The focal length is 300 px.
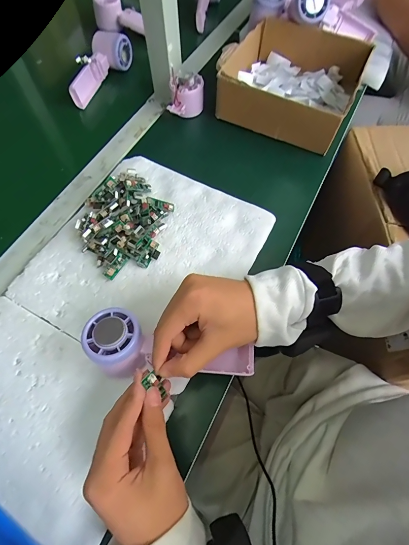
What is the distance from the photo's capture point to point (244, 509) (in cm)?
39.0

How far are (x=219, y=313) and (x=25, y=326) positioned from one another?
23.6 cm

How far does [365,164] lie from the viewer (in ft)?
1.564

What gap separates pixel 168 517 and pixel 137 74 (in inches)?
27.10

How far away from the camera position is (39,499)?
0.275 m

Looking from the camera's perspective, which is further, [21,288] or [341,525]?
[21,288]

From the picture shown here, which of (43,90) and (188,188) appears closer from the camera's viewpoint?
(188,188)

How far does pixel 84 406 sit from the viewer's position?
305 millimetres

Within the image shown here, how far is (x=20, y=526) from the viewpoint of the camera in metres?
0.265

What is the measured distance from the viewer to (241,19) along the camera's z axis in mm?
598

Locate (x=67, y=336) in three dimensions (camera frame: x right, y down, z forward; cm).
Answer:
(-15.7, 7.3, 34.5)

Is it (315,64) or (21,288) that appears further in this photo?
(315,64)

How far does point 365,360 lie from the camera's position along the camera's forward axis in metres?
0.453

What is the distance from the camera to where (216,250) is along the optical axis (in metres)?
0.394

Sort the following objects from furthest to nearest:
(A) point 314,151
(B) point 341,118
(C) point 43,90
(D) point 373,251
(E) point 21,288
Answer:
(C) point 43,90 > (A) point 314,151 > (B) point 341,118 > (E) point 21,288 > (D) point 373,251

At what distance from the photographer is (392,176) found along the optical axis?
446 mm

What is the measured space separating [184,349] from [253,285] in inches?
3.54

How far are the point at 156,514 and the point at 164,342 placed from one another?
0.127m

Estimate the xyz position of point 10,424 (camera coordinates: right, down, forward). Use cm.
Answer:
(-19.5, 15.3, 30.2)

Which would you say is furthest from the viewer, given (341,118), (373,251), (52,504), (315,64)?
(315,64)

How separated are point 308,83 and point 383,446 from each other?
21.67 inches

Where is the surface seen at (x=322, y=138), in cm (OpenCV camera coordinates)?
(17.7, -20.1, 45.2)

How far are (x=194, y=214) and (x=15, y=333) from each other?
0.860 feet
